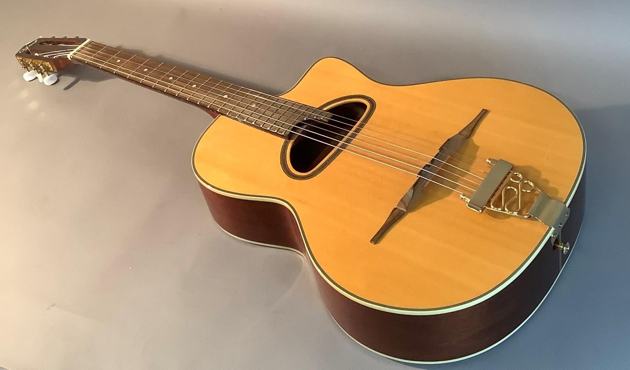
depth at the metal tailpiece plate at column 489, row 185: 107.0 cm
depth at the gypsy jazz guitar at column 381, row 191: 112.7 cm
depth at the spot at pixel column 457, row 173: 111.2 cm
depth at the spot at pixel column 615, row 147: 131.7 cm
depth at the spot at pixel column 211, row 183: 123.3 cm
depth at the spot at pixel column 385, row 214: 109.7 cm
